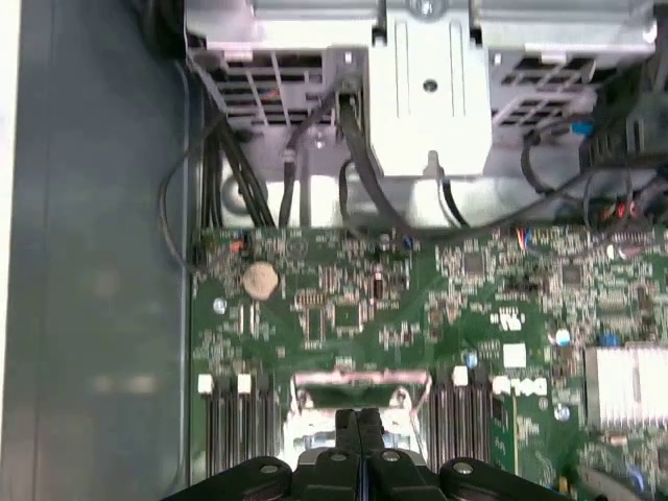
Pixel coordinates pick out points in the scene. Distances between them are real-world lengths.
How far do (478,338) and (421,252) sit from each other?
6.0 centimetres

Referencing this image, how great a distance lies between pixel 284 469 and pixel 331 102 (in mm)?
174

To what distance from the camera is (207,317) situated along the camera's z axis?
238 mm

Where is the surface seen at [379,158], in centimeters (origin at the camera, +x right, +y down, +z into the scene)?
(1.8, -3.8, 16.2)

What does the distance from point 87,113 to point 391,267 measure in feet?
0.543

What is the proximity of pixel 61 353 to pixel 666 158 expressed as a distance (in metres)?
0.247

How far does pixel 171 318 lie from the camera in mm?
216

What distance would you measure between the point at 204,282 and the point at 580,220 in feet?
0.763

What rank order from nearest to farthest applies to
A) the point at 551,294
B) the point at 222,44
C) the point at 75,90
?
the point at 75,90 → the point at 222,44 → the point at 551,294

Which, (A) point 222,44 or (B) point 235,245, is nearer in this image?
(A) point 222,44

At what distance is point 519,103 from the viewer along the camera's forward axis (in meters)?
0.223

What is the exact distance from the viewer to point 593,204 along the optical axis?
10.05 inches

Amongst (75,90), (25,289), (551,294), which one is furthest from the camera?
(551,294)

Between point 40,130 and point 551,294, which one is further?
point 551,294

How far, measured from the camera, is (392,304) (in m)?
0.240

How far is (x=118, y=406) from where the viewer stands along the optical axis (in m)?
0.159

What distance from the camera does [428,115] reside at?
0.163m

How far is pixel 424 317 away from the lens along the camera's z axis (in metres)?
0.240

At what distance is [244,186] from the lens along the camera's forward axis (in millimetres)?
252

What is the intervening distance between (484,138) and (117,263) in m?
0.153

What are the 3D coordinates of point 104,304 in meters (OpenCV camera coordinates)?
(-0.084, 0.018, 0.151)

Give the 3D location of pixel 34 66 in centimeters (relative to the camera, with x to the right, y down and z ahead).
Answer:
(-8.5, -5.4, 11.6)

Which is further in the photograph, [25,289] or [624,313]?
[624,313]
